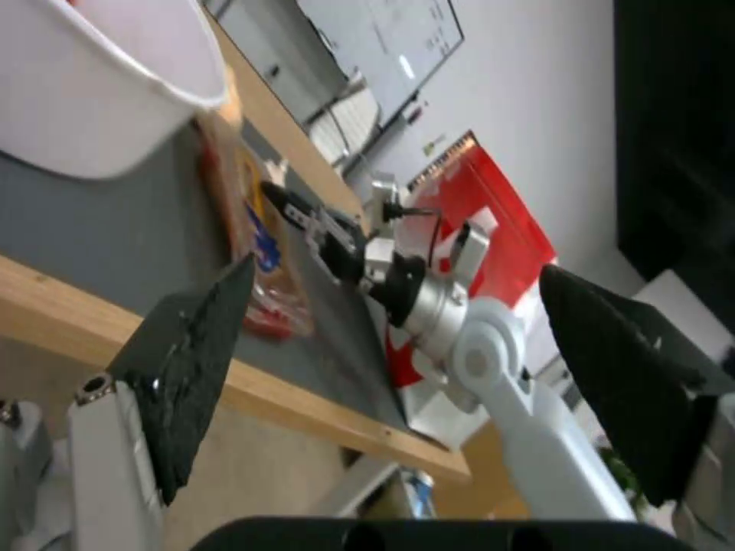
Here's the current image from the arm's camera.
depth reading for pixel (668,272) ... 4.45 meters.
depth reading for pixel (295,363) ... 0.37 meters.
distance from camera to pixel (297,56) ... 3.11 meters.
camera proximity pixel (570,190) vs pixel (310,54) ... Pixel (310,54).
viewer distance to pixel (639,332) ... 0.09 meters.
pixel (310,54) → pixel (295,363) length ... 3.16 meters.
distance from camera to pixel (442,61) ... 3.39 meters.
